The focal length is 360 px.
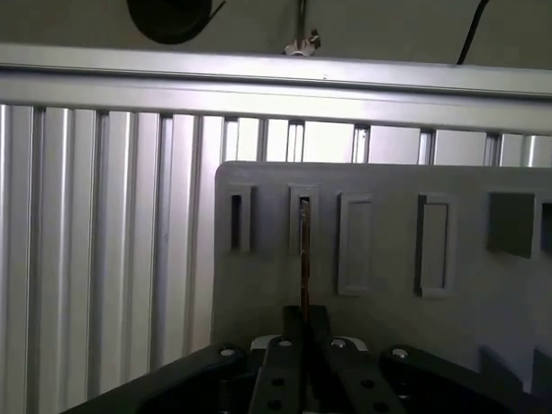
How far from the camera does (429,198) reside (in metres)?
0.198

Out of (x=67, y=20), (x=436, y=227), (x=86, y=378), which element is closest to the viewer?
(x=436, y=227)

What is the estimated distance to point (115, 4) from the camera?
1010mm

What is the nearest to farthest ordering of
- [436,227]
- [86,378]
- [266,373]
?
[266,373]
[436,227]
[86,378]

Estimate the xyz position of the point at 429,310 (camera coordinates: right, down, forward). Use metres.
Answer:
(0.090, 0.061, 0.208)

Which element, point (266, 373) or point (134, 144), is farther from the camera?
point (134, 144)

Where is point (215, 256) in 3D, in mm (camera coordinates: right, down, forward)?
(-36, 29, 210)

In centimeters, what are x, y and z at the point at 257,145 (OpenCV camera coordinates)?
(-1.1, -3.7, 21.4)

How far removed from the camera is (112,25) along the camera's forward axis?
1016 millimetres

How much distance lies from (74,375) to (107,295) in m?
0.057

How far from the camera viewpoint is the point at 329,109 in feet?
0.694

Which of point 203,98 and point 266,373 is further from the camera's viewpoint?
point 203,98

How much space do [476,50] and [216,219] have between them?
1.079 m

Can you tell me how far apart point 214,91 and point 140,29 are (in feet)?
3.101

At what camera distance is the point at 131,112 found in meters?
0.215

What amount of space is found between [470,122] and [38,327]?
296 millimetres

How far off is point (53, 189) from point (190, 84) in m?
0.107

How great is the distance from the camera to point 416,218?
0.204m

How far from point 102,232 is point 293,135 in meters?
0.132

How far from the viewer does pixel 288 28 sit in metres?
0.995

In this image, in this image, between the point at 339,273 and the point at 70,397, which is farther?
the point at 70,397

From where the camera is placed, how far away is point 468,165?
210 millimetres

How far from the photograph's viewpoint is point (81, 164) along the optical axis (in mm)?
217
